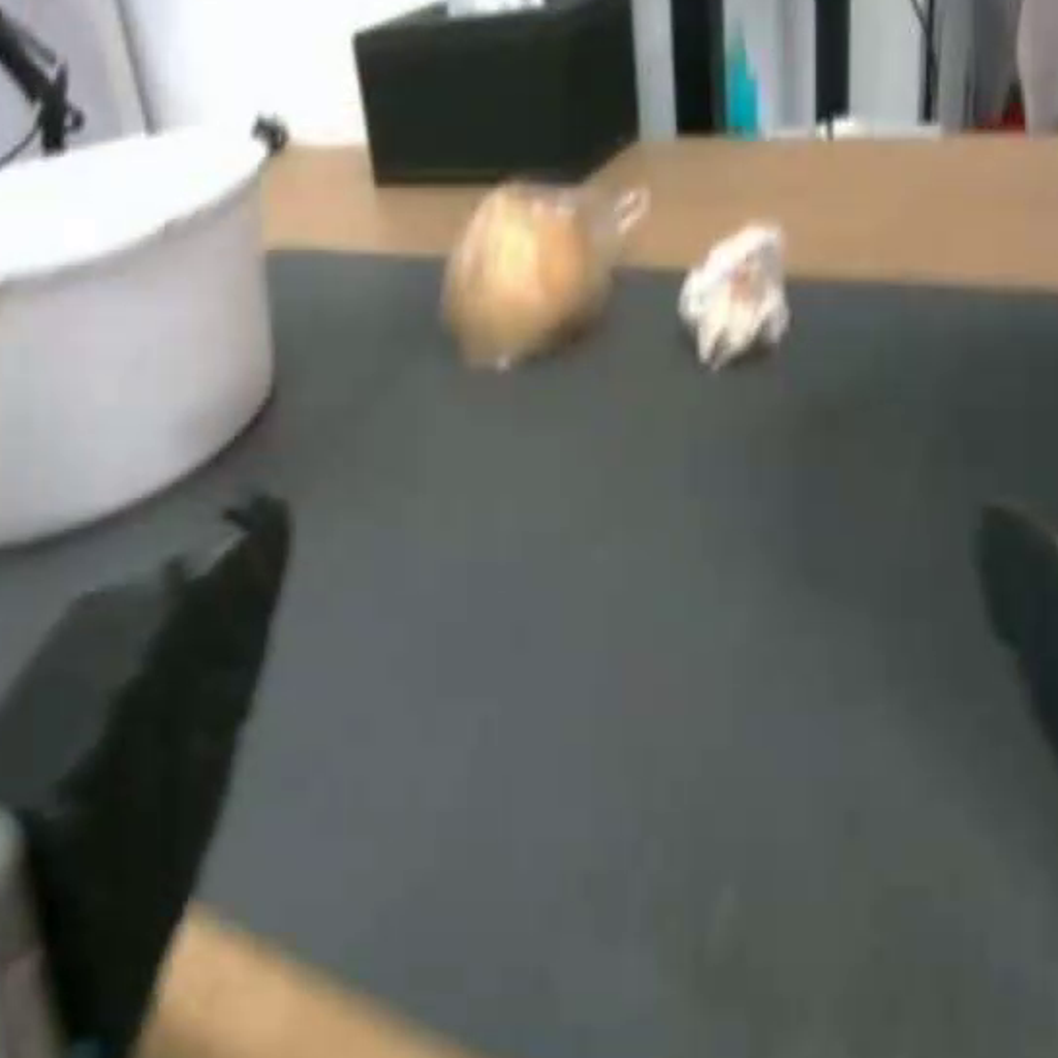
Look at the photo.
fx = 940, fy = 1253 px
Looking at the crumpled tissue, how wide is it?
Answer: Close to 53 millimetres.
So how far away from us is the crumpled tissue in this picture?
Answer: Around 454 millimetres.
